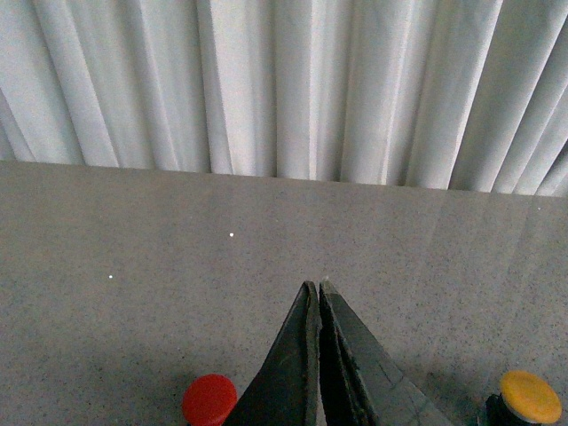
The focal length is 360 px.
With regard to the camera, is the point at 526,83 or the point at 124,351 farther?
the point at 526,83

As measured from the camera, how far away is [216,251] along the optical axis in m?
0.515

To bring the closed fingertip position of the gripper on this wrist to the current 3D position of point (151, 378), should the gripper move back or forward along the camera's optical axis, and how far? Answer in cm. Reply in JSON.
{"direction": "forward", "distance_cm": 23.8}

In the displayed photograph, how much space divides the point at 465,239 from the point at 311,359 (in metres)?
0.558

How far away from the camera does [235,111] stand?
2.108ft

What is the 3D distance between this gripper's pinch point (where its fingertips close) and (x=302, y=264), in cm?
39.2

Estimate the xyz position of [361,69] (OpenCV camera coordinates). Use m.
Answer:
(0.130, -0.247, 0.586)

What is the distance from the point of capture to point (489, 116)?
60.1 cm

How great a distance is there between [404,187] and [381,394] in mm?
687

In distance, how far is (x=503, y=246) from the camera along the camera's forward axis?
53.7cm

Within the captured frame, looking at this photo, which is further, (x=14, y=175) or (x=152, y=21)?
(x=14, y=175)

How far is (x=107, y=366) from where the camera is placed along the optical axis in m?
0.350

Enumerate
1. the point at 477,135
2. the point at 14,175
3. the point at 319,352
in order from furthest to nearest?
the point at 14,175 > the point at 477,135 > the point at 319,352

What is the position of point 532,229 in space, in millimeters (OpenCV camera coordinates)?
(413, 18, 581)

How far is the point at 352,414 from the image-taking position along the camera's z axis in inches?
2.56

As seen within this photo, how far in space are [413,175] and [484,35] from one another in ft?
0.886

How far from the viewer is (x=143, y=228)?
0.564 m

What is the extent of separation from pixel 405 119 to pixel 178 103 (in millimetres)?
422

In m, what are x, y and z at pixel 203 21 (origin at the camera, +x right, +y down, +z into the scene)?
(-0.125, -0.307, 0.550)

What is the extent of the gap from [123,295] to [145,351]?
0.099 meters

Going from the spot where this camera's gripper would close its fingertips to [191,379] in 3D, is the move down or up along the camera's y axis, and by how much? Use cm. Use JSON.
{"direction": "down", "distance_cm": 13.4}

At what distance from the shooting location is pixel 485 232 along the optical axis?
57.0cm

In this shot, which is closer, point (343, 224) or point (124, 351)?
point (124, 351)

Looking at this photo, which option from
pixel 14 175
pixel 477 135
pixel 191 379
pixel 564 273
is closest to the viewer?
pixel 191 379

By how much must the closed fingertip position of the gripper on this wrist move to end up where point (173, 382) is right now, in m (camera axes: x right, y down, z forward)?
(-0.114, 0.135, 0.235)

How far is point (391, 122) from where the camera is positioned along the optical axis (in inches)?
24.89

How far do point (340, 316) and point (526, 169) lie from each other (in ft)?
2.373
